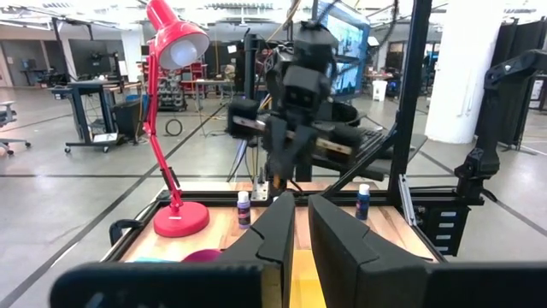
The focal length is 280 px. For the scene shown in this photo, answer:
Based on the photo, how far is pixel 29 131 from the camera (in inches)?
136.32

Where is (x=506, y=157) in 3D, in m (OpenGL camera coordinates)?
(2.465, -0.014, -2.926)

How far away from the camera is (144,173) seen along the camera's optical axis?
101.37 inches

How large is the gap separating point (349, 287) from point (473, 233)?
222.1cm

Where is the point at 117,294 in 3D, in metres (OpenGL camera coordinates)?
(-0.021, -0.018, -0.036)

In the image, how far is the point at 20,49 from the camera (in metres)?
4.133

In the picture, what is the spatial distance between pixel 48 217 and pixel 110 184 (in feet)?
1.665

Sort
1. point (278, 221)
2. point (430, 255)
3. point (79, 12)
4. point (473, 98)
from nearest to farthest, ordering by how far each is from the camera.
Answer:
point (278, 221), point (430, 255), point (473, 98), point (79, 12)

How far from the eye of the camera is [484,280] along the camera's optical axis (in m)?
0.035

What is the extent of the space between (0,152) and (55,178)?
107.5 cm

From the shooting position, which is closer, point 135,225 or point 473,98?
point 135,225

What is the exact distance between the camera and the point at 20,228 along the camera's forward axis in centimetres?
184.7

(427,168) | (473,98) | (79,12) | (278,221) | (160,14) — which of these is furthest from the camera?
(79,12)

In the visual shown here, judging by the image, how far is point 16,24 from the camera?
3900 mm

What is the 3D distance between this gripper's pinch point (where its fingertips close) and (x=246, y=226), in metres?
0.531

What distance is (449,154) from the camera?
3.060 metres

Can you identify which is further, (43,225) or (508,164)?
(508,164)

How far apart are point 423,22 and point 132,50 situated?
459.7cm

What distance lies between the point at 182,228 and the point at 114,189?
206.9cm

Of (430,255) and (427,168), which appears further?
(427,168)

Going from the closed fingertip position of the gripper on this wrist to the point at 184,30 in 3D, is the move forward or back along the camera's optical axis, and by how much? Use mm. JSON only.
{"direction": "forward", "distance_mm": 329}

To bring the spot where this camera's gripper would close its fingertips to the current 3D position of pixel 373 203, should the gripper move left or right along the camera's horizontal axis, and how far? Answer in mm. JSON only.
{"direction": "right", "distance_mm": 248}

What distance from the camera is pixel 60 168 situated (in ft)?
8.592

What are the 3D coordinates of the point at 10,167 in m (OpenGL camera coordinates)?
(-2.547, -0.103, -2.632)

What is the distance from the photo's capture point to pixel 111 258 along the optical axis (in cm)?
52.3

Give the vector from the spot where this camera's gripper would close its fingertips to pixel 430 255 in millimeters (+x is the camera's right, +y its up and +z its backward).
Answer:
(295, -176, -432)

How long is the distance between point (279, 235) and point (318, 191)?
69.1 cm
